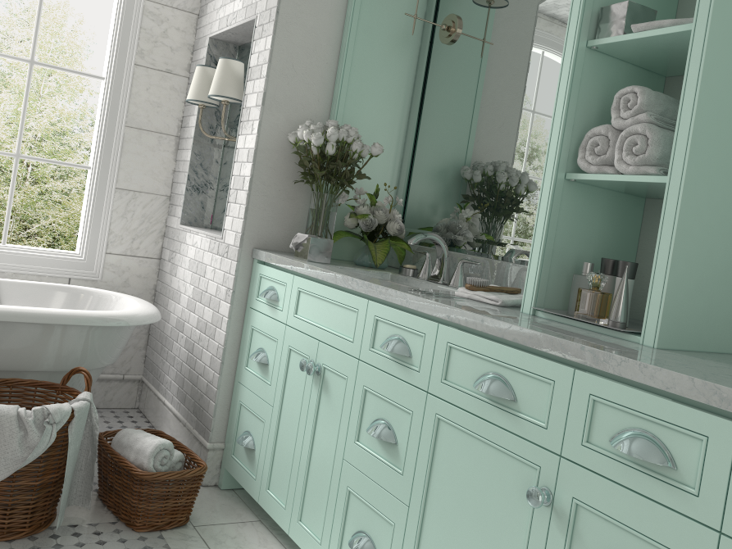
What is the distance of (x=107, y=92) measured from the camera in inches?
162

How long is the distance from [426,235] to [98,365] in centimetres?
165

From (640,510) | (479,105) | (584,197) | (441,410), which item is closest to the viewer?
(640,510)

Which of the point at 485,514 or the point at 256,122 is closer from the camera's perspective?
the point at 485,514

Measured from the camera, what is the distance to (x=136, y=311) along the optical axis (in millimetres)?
3431

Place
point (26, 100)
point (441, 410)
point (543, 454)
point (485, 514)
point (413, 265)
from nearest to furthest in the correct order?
point (543, 454), point (485, 514), point (441, 410), point (413, 265), point (26, 100)

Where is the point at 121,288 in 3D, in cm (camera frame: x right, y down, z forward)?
(-145, 8, 432)

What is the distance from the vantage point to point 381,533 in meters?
2.35

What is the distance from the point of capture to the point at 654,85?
7.90ft

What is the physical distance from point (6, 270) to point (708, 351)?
3.52 m

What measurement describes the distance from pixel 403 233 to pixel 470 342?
4.57 feet

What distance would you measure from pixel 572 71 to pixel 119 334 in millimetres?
2347

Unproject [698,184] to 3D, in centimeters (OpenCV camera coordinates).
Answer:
(86, -23, 188)

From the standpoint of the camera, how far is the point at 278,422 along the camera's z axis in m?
3.03

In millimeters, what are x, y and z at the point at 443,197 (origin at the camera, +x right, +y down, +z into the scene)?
(366, -364, 3400)

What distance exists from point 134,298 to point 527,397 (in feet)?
8.32

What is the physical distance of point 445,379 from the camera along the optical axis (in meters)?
2.15

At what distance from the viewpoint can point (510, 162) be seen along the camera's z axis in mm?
3039

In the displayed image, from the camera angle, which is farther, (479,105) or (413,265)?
(413,265)

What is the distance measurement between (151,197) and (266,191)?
123 cm

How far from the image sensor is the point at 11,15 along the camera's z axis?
323 inches

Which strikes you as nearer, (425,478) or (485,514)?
(485,514)

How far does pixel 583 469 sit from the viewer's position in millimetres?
1693
